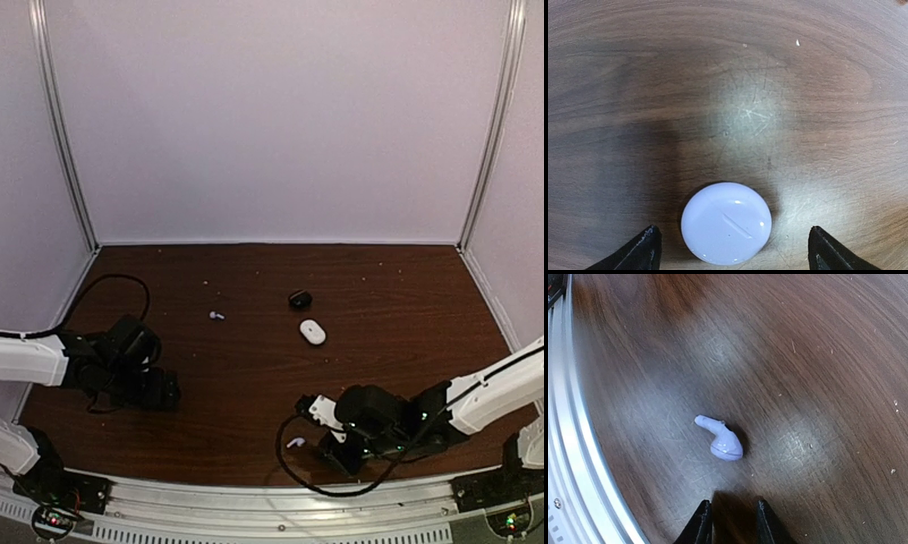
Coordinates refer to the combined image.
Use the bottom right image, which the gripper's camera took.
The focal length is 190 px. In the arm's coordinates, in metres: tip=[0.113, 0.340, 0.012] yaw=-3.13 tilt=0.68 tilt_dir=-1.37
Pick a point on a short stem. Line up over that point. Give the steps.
Short stem: at (709, 423)
Going straight down, the gripper lands at: (734, 508)
Offset right in the picture ≈ -0.011 m
Offset up in the picture ≈ 0.046 m
Picture right, in the arm's axes = (cos(yaw), sin(yaw)) = (cos(-3.13), sin(-3.13)) = (-1.000, -0.012)
Picture up, in the arm's axes = (-sin(yaw), cos(yaw)) = (0.012, -1.000)
Move = offset right × picture right + offset up × picture up = -0.011 × (-1.000, -0.012) + 0.046 × (0.012, -1.000) = (0.012, -0.046) m
New position = tip + move = (0.113, 0.340) + (0.012, -0.046) = (0.125, 0.294) m
Distance to move = √(0.012² + (-0.046)²) = 0.048 m
Lined up to begin with (within 0.02 m)? 0.048 ≥ 0.02, so no
